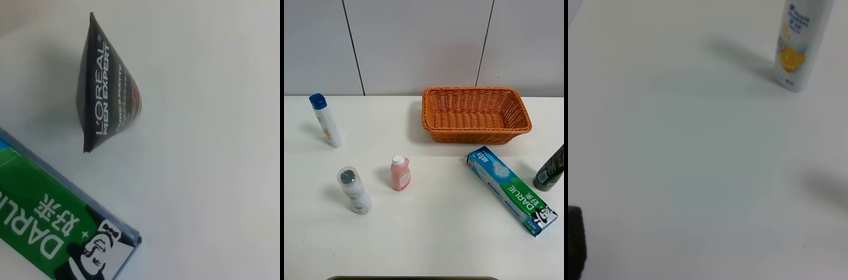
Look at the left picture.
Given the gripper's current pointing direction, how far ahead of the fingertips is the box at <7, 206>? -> 0.182 metres.
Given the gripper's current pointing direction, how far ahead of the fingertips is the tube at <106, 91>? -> 0.158 metres.
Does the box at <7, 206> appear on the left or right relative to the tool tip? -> Left.
